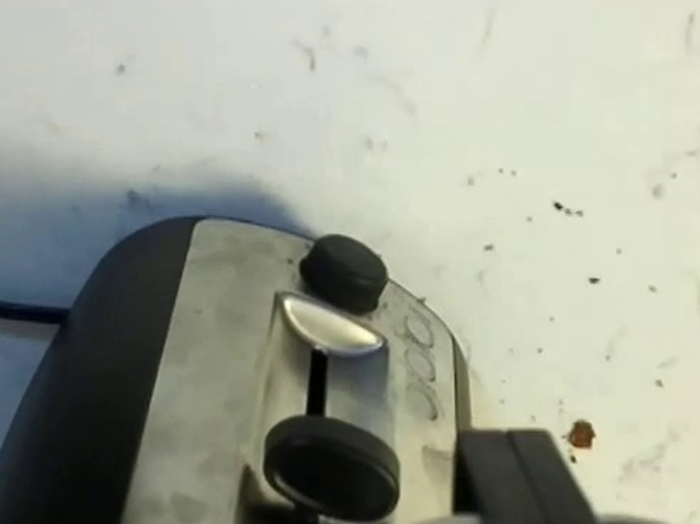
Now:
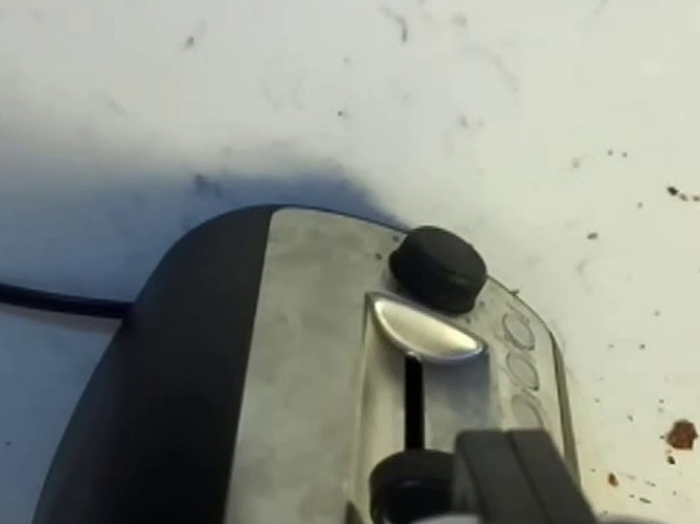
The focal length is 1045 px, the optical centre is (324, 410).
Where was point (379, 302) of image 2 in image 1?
[289, 300]
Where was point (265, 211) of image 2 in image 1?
[190, 221]
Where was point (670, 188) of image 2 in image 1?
[556, 204]
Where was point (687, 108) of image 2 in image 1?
[566, 131]
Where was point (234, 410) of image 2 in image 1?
[149, 387]
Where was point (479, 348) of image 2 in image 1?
[380, 342]
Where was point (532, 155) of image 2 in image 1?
[431, 173]
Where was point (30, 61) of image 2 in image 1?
out of view
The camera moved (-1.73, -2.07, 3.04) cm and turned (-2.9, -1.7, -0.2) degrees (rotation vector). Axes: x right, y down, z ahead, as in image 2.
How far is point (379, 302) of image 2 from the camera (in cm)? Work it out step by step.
Match in image 1: (289, 300)
Lens distortion: small
Corrected for the turn = (289, 300) rotated by (2.9, 1.7, 0.2) degrees = (320, 246)
Shift in x = 320 − 379 = -59 px
Pixels from centre = 320 − 324 = -4 px
Depth = (focal length × move right − pixels from centre × move ahead) ÷ shift = (1045 × (-1.73) − (-4) × 3.04) ÷ (-59) = (-1807.85 − (-12.16)) ÷ (-59) = -1795.69 ÷ (-59) = 30.4 cm
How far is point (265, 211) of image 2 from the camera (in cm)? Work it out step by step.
Match in image 1: (190, 221)
Lens distortion: small
Corrected for the turn = (190, 221) rotated by (2.9, 1.7, 0.2) degrees = (221, 166)
Shift in y = 166 − 211 = -45 px
Pixels from centre = 166 − 410 = -244 px
Depth = (focal length × move down − pixels from centre × move ahead) ÷ shift = (1045 × (-2.07) − (-244) × 3.04) ÷ (-45) = (-2163.15 − (-741.76)) ÷ (-45) = -1421.39 ÷ (-45) = 31.6 cm
